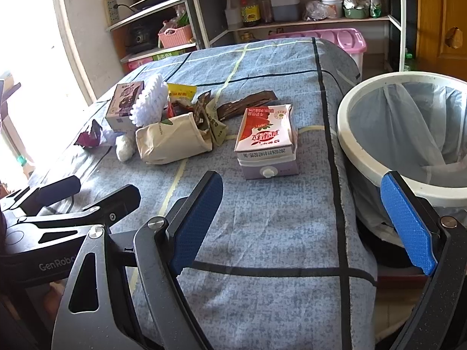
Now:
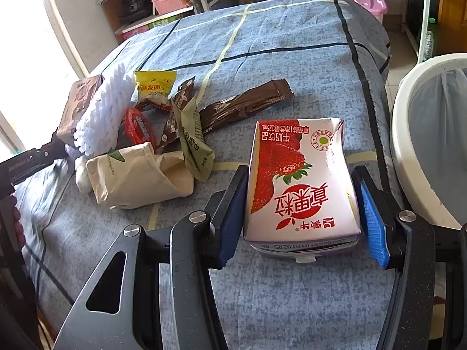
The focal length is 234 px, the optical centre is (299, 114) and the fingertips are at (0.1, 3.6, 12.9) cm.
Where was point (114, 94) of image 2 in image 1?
[157, 92]
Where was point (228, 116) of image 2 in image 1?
[235, 110]
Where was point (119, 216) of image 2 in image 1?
[153, 170]
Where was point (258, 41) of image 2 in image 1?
[255, 70]
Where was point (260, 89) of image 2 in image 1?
[256, 95]
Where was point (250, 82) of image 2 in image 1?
[249, 93]
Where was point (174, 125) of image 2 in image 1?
[198, 116]
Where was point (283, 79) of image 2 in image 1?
[271, 90]
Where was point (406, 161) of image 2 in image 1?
[344, 133]
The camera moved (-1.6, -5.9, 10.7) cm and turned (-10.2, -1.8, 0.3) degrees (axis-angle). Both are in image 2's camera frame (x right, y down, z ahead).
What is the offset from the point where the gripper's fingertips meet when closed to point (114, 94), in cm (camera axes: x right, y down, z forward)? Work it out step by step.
Same point in image 1: (157, 92)
Lens distortion: too large to triangulate
Depth by eye: about 16.0 cm
Right of the camera: about -16.6 cm
Down from the camera: about -1.8 cm
Offset = (right, down, depth) - fingertips = (-16.6, -1.8, 16.0) - (0.1, 3.6, 12.9) = (-16.7, -5.4, 3.1) cm
If I closed now, would that point be between the fingertips? no
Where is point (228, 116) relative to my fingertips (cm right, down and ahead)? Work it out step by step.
Same point in image 1: (235, 110)
Lens distortion: small
With the camera's turn undone = (235, 110) rotated by (10.2, 1.8, -0.3) degrees = (242, 68)
Shift in y = 68 - 116 = -48 px
Pixels from centre = 68 - 114 = -46 px
Depth = (focal length * move down - pixels from centre * move ahead) / shift = (234 * (-5.9) - (-46) * 10.7) / (-48) = (-1380.6 - (-492.2)) / (-48) = -888.4 / (-48) = 18.5 cm
Right of the camera: about -5.8 cm
Down from the camera: about 0.2 cm
Offset = (right, down, depth) - fingertips = (-5.8, 0.2, 18.5) - (0.1, 3.6, 12.9) = (-5.9, -3.4, 5.6) cm
If I closed now, would that point be between the fingertips? no
